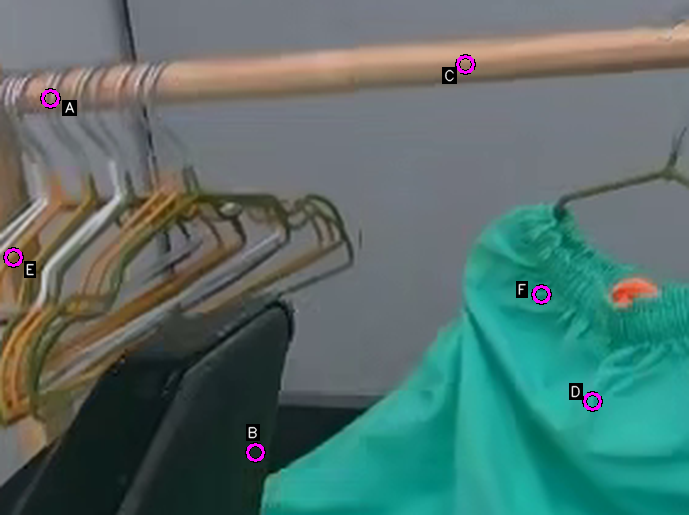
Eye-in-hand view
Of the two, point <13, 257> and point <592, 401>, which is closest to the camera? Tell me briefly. Point <592, 401> is nearer the lens.
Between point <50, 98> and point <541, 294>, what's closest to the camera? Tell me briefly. It's point <541, 294>.
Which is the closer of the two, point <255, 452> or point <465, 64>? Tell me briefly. Point <255, 452> is the nearer one.
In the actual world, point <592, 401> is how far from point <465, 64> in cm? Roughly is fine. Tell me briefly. Roughly 22 cm in a straight line.
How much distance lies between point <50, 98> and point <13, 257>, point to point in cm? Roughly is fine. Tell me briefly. Just about 10 cm.
